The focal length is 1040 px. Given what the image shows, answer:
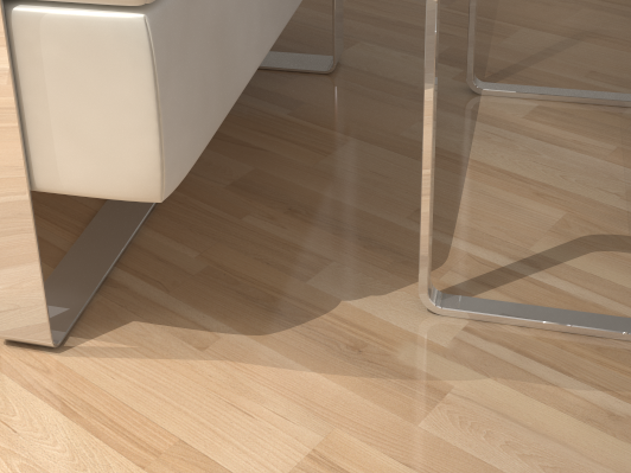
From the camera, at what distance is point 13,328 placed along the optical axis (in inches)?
41.4

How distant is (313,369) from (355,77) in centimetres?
66

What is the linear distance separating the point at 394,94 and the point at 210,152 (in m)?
0.31

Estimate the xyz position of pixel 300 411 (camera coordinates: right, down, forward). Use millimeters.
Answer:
(-14, 157, 995)

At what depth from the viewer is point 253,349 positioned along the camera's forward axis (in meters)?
1.07

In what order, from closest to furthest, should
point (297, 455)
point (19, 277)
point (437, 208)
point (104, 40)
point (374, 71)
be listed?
point (104, 40), point (297, 455), point (19, 277), point (437, 208), point (374, 71)

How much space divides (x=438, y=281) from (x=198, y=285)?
10.2 inches

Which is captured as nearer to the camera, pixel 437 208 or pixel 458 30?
pixel 437 208

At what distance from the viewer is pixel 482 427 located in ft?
3.21

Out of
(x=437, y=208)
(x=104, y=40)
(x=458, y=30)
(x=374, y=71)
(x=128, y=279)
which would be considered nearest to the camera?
(x=104, y=40)

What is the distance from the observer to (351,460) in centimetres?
95

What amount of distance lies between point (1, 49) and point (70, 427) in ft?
1.15

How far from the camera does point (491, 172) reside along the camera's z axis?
1.34 m

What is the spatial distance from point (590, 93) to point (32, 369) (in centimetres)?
88

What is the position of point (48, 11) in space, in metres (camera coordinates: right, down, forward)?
(-0.23, -0.19, 0.85)

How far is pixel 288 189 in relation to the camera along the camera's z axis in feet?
4.32

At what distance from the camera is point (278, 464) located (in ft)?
3.09

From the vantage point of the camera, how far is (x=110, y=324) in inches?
43.3

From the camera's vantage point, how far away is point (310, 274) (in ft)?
3.83

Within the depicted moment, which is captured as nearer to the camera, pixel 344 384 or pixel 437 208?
pixel 344 384

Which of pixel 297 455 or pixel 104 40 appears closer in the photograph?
pixel 104 40

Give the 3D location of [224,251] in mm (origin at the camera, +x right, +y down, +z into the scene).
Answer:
(-104, 17, 1205)

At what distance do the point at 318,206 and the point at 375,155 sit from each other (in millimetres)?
146
